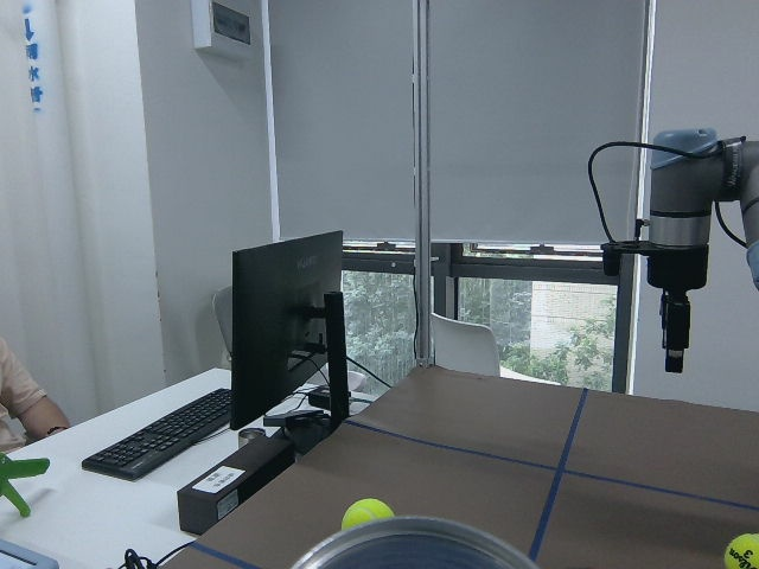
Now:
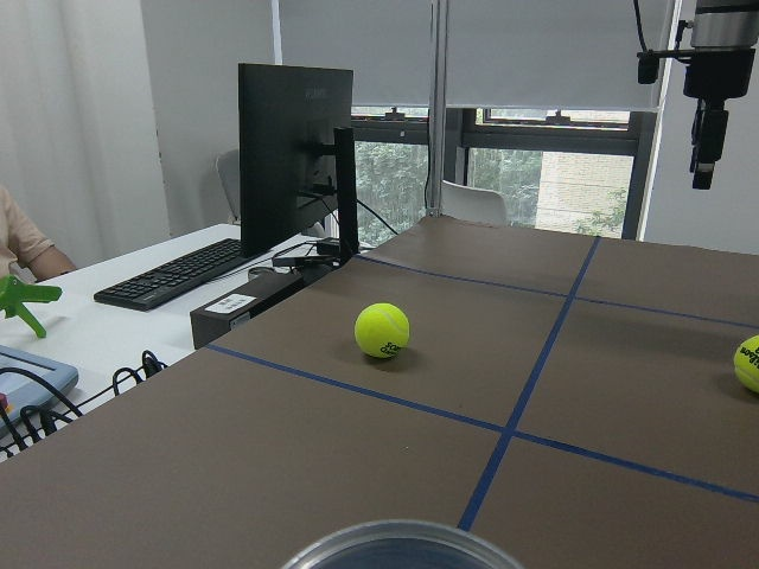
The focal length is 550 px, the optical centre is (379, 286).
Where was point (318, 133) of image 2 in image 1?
[309, 297]
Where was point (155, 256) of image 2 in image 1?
[147, 411]
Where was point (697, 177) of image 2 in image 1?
[669, 361]
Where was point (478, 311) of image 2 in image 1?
[468, 491]
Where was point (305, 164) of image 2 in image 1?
[296, 326]
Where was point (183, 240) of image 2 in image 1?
[176, 389]
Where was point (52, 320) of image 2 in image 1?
[38, 493]
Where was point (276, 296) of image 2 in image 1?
[266, 471]
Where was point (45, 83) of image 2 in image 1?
[52, 228]
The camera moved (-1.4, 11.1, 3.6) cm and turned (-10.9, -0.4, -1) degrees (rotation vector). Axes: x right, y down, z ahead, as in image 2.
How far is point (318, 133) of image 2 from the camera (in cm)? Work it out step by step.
In image 1: (309, 297)
Lens distortion: small
Without the rotation = (309, 297) rotated by (10.9, 0.4, 1) degrees = (313, 190)
Disparity in y = 190 - 133 = 57 px
Pixels from centre = 190 - 286 = -96 px
Depth = (focal length * move down - pixels from centre * move ahead) / disparity = (550 * 11.1 - (-96) * 3.6) / 57 = (6105 - (-345.6)) / 57 = 6450.6 / 57 = 113.2 cm
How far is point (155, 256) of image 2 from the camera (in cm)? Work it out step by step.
In image 1: (147, 411)
Lens distortion: small
Without the rotation = (147, 411) rotated by (10.9, 0.4, 1) degrees = (156, 300)
Disparity in y = 300 - 256 = 44 px
Pixels from centre = 300 - 286 = 14 px
Depth = (focal length * move down - pixels from centre * move ahead) / disparity = (550 * 11.1 - 14 * 3.6) / 44 = (6105 - 50.4) / 44 = 6054.6 / 44 = 137.6 cm
